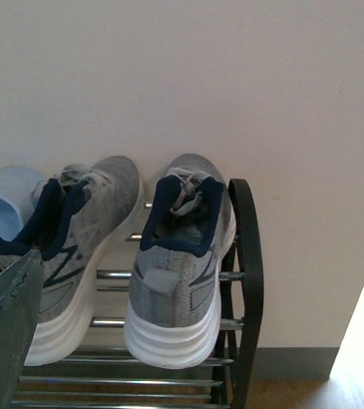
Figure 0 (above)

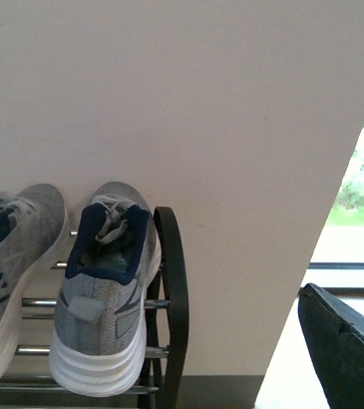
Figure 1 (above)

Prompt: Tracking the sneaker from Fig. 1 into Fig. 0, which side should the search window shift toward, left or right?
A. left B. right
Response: B.

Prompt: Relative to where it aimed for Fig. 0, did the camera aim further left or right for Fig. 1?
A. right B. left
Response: A.

